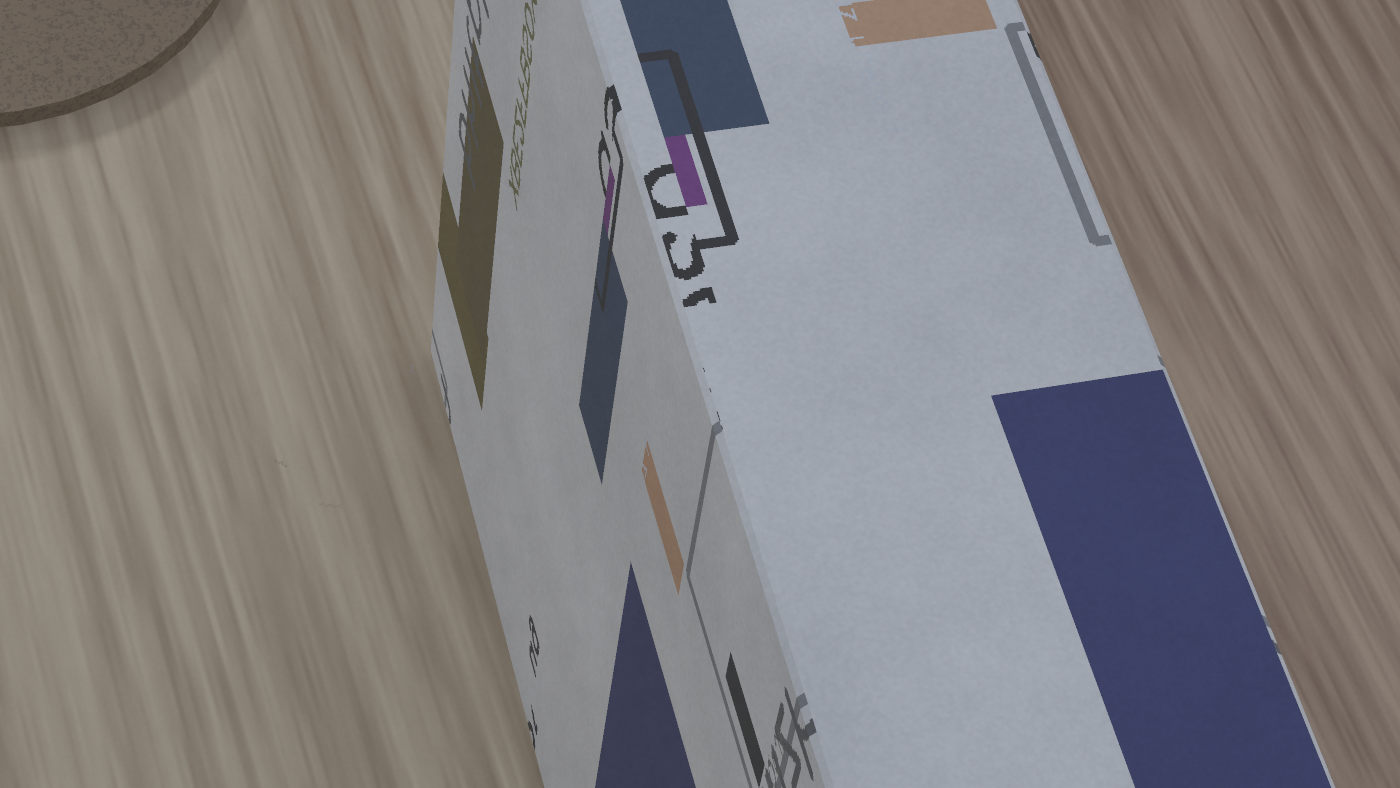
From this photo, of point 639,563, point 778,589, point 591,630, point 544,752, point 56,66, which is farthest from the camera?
point 56,66

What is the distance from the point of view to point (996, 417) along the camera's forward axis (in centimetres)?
42.3

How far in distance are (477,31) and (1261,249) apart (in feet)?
3.589

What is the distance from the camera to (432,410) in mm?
613

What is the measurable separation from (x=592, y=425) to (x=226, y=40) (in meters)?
0.197

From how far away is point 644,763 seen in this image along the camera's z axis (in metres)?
0.488

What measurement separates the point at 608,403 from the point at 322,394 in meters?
0.146

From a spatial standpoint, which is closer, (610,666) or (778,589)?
(778,589)

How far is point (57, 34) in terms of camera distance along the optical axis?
0.649m

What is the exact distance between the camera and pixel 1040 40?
64.88 inches

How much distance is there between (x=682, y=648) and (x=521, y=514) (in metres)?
0.105

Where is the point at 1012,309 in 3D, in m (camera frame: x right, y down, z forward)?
(0.038, -0.010, 0.433)

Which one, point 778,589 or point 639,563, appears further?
point 639,563

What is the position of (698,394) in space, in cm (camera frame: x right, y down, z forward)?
(0.0, 0.0, 42.4)

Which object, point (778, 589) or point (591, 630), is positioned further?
point (591, 630)

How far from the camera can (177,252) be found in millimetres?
628

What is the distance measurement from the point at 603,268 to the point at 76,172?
198mm

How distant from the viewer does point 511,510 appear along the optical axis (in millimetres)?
563

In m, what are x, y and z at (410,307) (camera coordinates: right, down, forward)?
(-0.052, -0.015, 0.626)

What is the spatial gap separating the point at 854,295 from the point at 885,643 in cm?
5.0

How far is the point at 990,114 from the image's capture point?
452 mm

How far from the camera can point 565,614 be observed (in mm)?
530

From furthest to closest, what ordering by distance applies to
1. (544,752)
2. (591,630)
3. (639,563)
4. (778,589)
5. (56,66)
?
(56,66), (544,752), (591,630), (639,563), (778,589)
